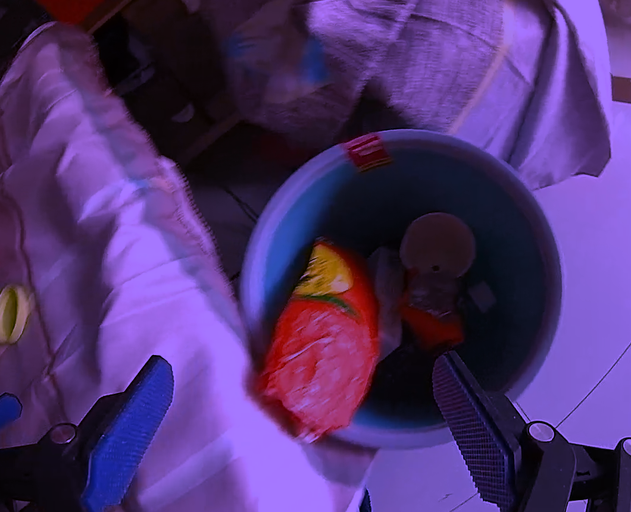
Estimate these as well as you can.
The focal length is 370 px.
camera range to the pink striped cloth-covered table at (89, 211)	9 in
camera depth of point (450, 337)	11 in
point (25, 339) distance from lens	10 in
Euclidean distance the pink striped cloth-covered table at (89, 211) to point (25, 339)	5 in
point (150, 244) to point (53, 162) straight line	6 in
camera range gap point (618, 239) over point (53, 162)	12 in
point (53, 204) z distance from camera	10 in
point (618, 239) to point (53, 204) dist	36 in
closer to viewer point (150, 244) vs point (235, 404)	Point (235, 404)
